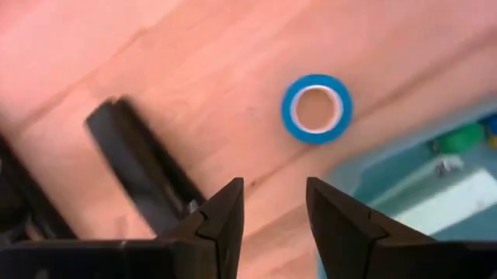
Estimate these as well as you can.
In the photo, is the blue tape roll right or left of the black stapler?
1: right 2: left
1
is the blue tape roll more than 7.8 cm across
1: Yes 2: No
2
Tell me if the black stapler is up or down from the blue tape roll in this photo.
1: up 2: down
2
